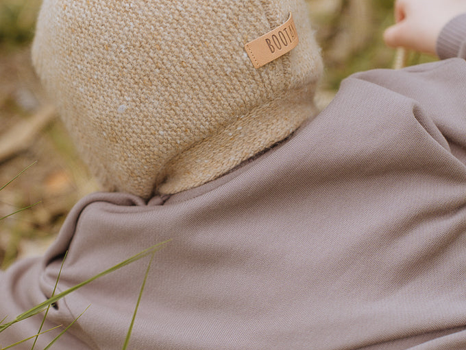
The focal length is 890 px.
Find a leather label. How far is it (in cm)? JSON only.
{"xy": [273, 44], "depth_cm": 52.3}
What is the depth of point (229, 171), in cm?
55.5
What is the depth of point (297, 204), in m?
0.546
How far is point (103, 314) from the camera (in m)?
0.555
